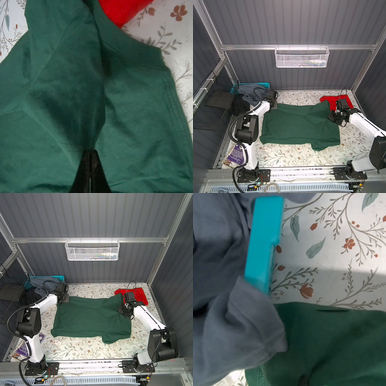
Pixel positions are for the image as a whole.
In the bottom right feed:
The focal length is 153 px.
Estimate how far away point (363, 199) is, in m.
0.191
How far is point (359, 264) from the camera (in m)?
0.180
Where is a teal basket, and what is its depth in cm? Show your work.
Position in the image: (263, 238)
Opposite edges: (249, 243), (275, 246)
Size in the image = √((275 - 249)² + (246 - 243)²) = 26 px
Actual size ≈ 1.4 cm
Depth = focal length × actual size / size in the image = 153 × 1.4 / 26 = 8.2 cm
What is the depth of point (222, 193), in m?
0.146
